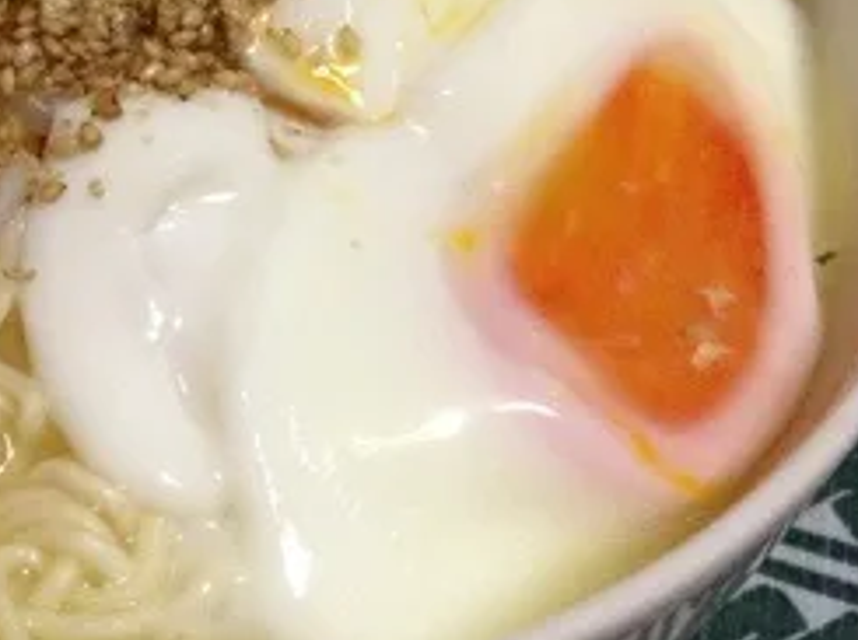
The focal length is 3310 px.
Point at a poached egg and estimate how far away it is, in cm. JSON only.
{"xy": [446, 271], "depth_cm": 32.7}
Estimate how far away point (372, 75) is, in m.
0.341
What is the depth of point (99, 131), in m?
0.331
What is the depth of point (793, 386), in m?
0.322
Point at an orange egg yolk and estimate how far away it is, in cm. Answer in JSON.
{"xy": [653, 246], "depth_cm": 33.1}
